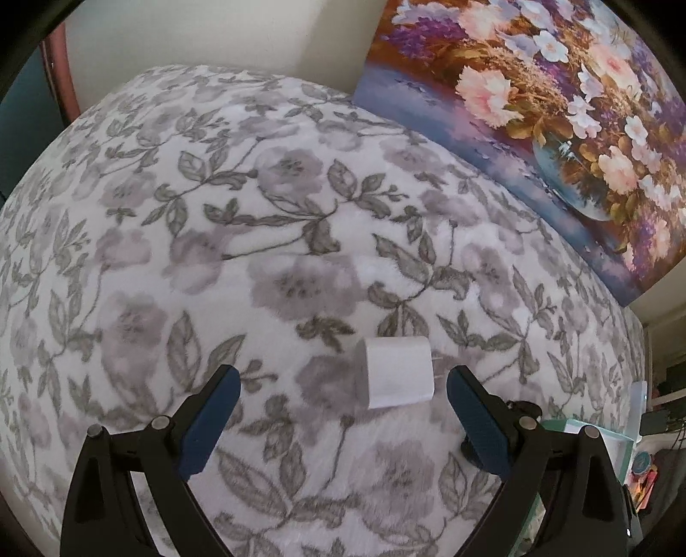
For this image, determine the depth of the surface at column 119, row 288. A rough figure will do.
About 15 cm.

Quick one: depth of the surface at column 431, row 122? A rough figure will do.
About 26 cm.

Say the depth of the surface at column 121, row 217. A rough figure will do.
About 17 cm.

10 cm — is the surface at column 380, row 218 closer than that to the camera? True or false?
False.

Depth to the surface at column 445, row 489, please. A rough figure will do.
About 14 cm.

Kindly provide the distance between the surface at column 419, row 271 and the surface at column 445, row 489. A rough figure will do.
About 17 cm.

